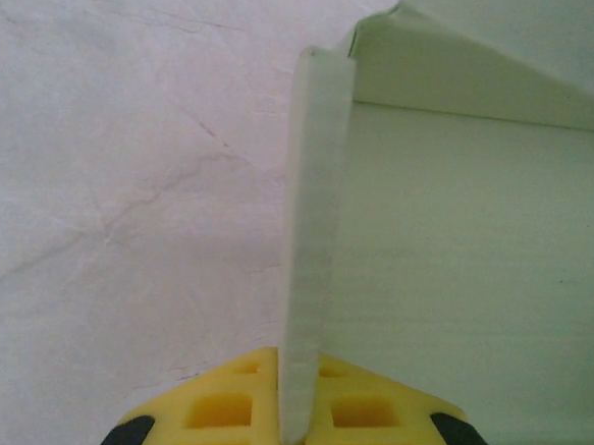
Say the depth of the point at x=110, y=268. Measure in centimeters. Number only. 17
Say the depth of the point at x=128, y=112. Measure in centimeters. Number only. 18
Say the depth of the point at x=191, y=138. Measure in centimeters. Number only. 19
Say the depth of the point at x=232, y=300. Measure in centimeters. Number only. 19
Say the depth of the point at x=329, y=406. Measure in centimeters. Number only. 7
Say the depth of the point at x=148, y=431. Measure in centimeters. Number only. 6
